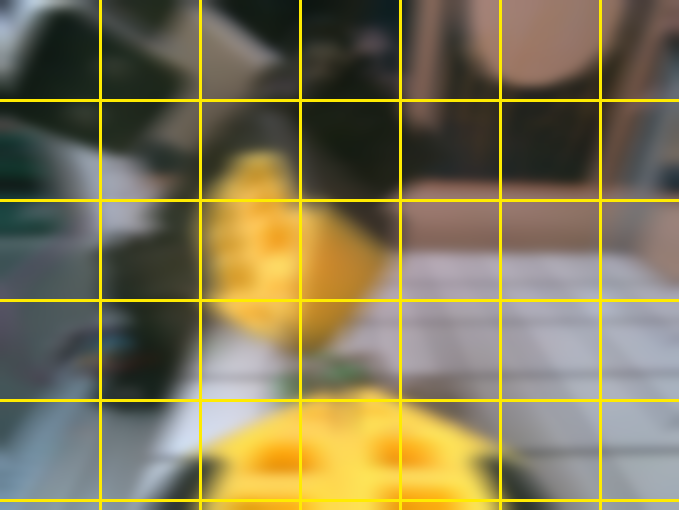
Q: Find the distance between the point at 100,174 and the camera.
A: ~39 cm.
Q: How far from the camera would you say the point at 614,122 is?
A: ~71 cm.
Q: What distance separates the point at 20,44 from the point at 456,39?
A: ~66 cm.
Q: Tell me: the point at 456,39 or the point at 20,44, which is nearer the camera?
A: The point at 20,44.
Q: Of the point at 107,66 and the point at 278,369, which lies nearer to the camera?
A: The point at 107,66.
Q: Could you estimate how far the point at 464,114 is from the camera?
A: ~69 cm.
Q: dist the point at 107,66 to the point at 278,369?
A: ~39 cm.
